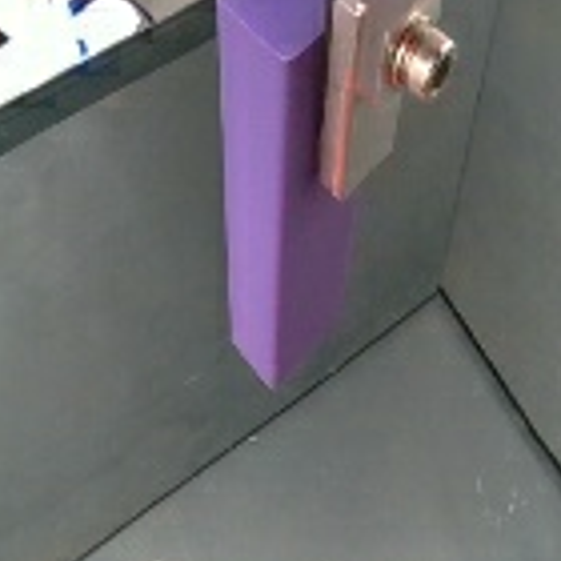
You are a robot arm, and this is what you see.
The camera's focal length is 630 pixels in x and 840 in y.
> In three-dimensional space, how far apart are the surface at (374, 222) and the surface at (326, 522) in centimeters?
Close to 16.8 cm.
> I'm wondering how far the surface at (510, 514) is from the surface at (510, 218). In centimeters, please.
About 16.3 cm apart.
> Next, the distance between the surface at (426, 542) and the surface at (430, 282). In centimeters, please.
15.5 cm or so.
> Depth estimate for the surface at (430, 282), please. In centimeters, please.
It's 51.4 cm away.
